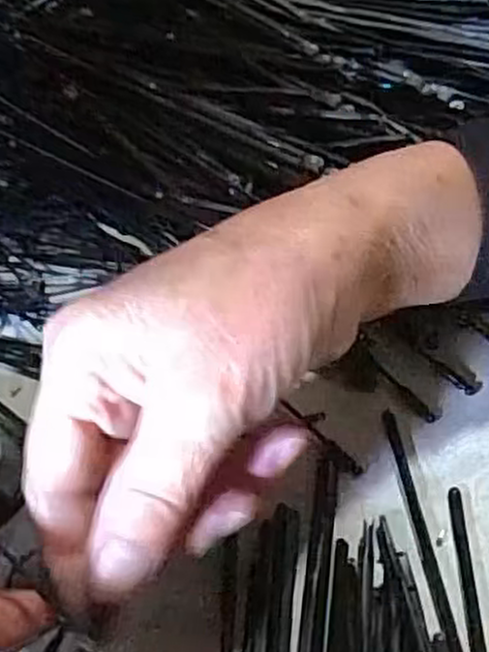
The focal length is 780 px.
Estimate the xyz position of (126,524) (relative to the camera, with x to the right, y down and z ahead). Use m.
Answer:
(-0.028, 0.049, 0.196)

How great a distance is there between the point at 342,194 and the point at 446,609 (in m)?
0.129

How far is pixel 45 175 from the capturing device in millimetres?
341

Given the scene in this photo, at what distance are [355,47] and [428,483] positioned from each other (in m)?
0.208

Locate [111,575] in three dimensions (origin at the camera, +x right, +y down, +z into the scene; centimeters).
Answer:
(-3.2, 6.2, 19.7)

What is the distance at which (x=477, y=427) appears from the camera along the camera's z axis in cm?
26.3

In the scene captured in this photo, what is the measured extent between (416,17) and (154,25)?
0.411 feet

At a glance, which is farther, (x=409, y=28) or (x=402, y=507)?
(x=409, y=28)

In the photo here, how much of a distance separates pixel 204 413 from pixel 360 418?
9.5 cm

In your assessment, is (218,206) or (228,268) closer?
(228,268)

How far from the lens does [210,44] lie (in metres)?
0.361

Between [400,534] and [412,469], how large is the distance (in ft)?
0.077

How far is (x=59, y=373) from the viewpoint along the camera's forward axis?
0.673ft

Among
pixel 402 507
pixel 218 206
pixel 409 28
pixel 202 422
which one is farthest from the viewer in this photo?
pixel 409 28

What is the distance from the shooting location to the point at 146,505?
193 millimetres

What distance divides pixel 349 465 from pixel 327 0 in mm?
242

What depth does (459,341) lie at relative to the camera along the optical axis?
282 millimetres

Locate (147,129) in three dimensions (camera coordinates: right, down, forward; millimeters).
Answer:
(-39, -82, 335)

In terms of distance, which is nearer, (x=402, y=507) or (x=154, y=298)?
(x=154, y=298)

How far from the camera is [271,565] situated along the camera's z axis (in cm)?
24.9

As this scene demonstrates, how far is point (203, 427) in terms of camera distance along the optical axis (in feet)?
0.628

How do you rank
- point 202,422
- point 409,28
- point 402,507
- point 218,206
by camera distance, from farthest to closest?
point 409,28 → point 218,206 → point 402,507 → point 202,422

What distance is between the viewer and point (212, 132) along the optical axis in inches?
12.75
